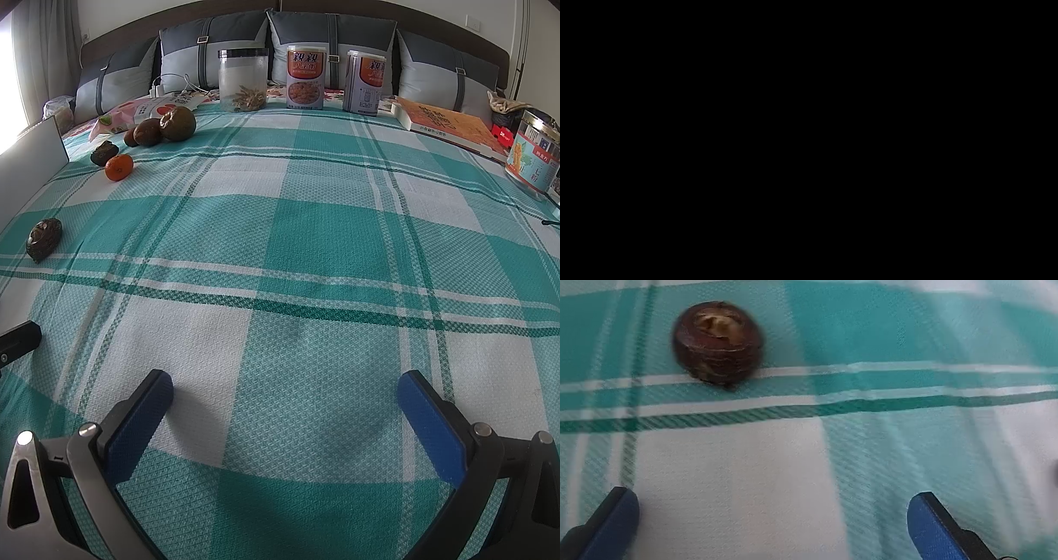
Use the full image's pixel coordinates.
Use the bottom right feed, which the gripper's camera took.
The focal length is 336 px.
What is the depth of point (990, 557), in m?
0.07
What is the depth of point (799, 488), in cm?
12.0
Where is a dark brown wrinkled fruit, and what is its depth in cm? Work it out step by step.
Position in the image: (718, 347)
Edges: (687, 373), (747, 313)
Size in the image = sqrt((747 - 687)^2 + (373 - 313)^2) = 85 px
True size: about 3.7 cm
Depth = focal length * true size / size in the image = 336 * 3.7 / 85 = 14.6 cm
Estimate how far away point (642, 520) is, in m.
0.11
